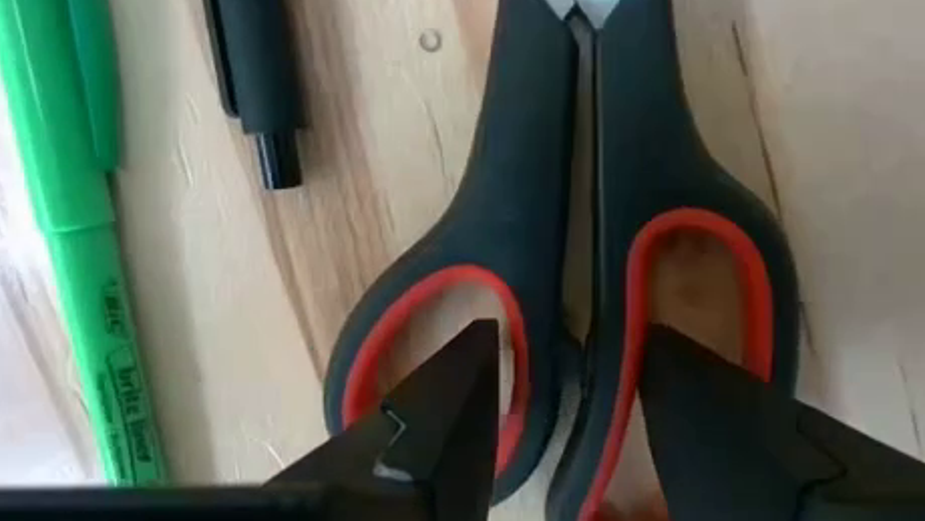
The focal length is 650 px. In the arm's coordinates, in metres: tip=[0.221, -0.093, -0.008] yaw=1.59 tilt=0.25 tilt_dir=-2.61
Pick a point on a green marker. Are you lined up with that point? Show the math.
Green marker: pixel (55, 167)
Spot straight below the gripper: (572, 349)
Offset right in the image: about -0.082 m
Offset up in the image: about 0.031 m
Image right, in the arm's axes = (cos(yaw), sin(yaw)) = (cos(1.59), sin(1.59)) = (-0.019, 1.000)
Image up, in the arm's axes = (-sin(yaw), cos(yaw)) = (-1.000, -0.019)
Move = offset right * image right + offset up * image up = -0.082 * (-0.019, 1.000) + 0.031 * (-1.000, -0.019) = (-0.029, -0.083) m
New position = tip + move = (0.221, -0.093) + (-0.029, -0.083) = (0.192, -0.176) m
Length of the move = sqrt((-0.029)^2 + (-0.083)^2) = 0.088 m
Lined up (within 0.02 m)? 0.088 >= 0.02, so no
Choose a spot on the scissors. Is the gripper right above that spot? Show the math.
Scissors: pixel (598, 230)
Spot straight below the gripper: (572, 349)
Offset right in the image: about 0.003 m
Offset up in the image: about 0.021 m
Image right, in the arm's axes = (cos(yaw), sin(yaw)) = (cos(1.59), sin(1.59)) = (-0.019, 1.000)
Image up, in the arm's axes = (-sin(yaw), cos(yaw)) = (-1.000, -0.019)
Move = offset right * image right + offset up * image up = 0.003 * (-0.019, 1.000) + 0.021 * (-1.000, -0.019) = (-0.021, 0.003) m
New position = tip + move = (0.221, -0.093) + (-0.021, 0.003) = (0.200, -0.090) m
Length of the move = sqrt((-0.021)^2 + 0.003^2) = 0.021 m
Lined up (within 0.02 m)? 0.021 >= 0.02, so no
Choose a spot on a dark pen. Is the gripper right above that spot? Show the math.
Dark pen: pixel (246, 29)
Spot straight below the gripper: (572, 349)
Offset right in the image: about -0.048 m
Offset up in the image: about 0.051 m
Image right, in the arm's axes = (cos(yaw), sin(yaw)) = (cos(1.59), sin(1.59)) = (-0.019, 1.000)
Image up, in the arm's axes = (-sin(yaw), cos(yaw)) = (-1.000, -0.019)
Move = offset right * image right + offset up * image up = -0.048 * (-0.019, 1.000) + 0.051 * (-1.000, -0.019) = (-0.050, -0.049) m
New position = tip + move = (0.221, -0.093) + (-0.050, -0.049) = (0.171, -0.142) m
Length of the move = sqrt((-0.050)^2 + (-0.049)^2) = 0.070 m
Lined up (within 0.02 m)? 0.070 >= 0.02, so no
